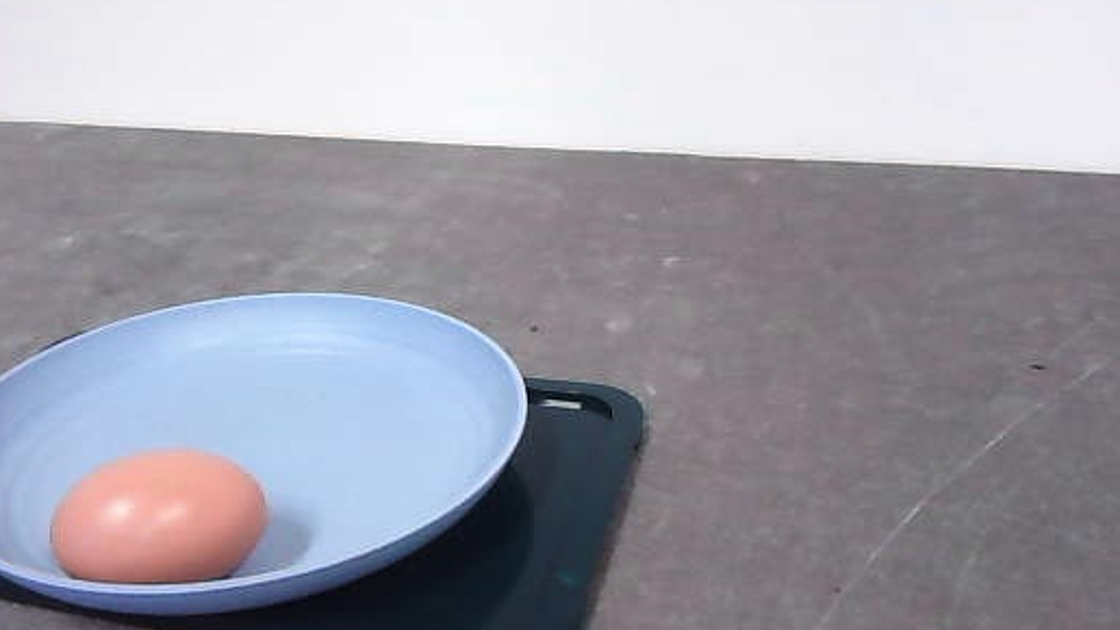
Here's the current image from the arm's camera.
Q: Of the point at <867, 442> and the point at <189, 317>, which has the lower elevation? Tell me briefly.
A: It's the point at <867, 442>.
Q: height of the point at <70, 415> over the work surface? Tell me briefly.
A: It's 1.6cm up.
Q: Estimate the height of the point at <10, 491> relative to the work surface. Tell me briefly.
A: Its height is 1.5cm.
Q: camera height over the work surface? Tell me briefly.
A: The camera is at 21.0cm.
